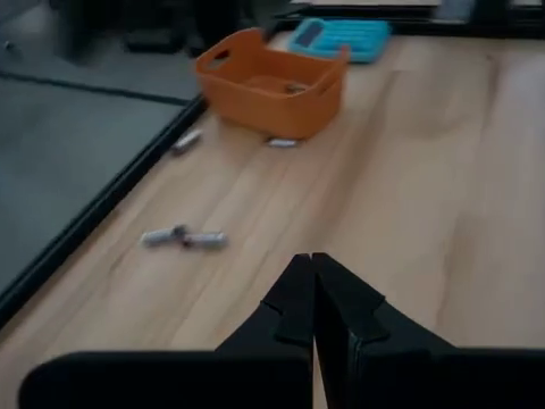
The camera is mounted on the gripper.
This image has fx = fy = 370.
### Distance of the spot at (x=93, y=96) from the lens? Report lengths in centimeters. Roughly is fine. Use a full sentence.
From the lens, the spot at (x=93, y=96) is about 249cm away.

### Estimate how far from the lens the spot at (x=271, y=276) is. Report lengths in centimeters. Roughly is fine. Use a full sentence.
From the viewpoint of this photo, the spot at (x=271, y=276) is 36cm away.

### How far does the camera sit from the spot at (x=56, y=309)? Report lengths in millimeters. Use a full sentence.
The camera is separated from the spot at (x=56, y=309) by 378mm.

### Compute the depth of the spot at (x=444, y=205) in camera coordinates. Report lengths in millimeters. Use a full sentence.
Relative to the camera, the spot at (x=444, y=205) sits at a depth of 378mm.

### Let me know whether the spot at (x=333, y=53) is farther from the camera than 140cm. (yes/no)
no

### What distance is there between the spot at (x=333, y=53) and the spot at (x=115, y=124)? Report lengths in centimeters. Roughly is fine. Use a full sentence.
From the spot at (x=333, y=53) to the spot at (x=115, y=124) it is 195cm.

